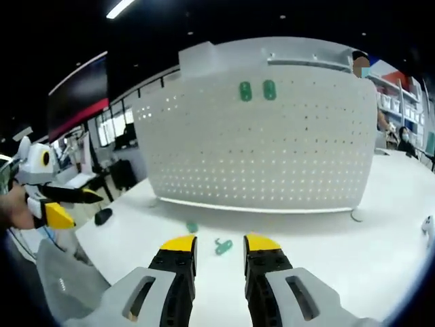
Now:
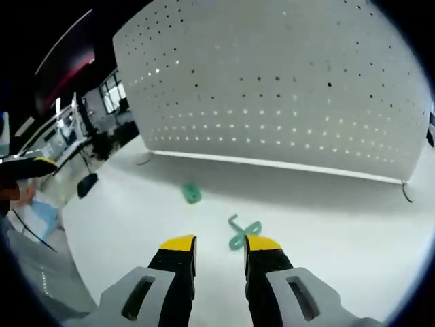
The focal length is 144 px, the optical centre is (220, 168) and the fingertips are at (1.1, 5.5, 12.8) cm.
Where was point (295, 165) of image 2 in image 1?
[270, 209]
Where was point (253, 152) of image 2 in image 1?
[237, 202]
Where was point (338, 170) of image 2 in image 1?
[302, 210]
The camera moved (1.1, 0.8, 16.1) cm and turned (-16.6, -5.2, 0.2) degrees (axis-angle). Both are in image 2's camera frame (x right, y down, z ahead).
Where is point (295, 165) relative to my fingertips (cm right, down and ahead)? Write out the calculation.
Same point in image 1: (270, 209)
Lens distortion: too large to triangulate
Estimated depth ≈ 23.3 cm
Right of the camera ≈ 13.4 cm
Down from the camera ≈ -0.6 cm
From the fingertips = (right, down, depth) - fingertips = (13.4, -0.6, 23.3) - (1.1, 5.5, 12.8) = (12.3, -6.1, 10.5) cm
Between the fingers? no
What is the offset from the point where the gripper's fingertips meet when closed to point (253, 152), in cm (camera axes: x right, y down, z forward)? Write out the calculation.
Same point in image 1: (237, 202)
Lens distortion: small
Corrected for the turn = (237, 202) rotated by (16.6, 5.2, -0.2) degrees = (250, 160)
Parallax in y = 160 - 152 = 8 px, too small to triangulate
Estimated depth ≈ 25.4 cm
Right of the camera = (x - centre x) · depth / focal length = (253 - 220) · 25.4 / 144 = 5.8 cm
Down from the camera = (y - centre y) · depth / focal length = (152 - 168) · 25.4 / 144 = -2.8 cm
From the fingertips = (right, down, depth) - fingertips = (5.8, -2.8, 25.4) - (1.1, 5.5, 12.8) = (4.7, -8.3, 12.6) cm
Between the fingers? no
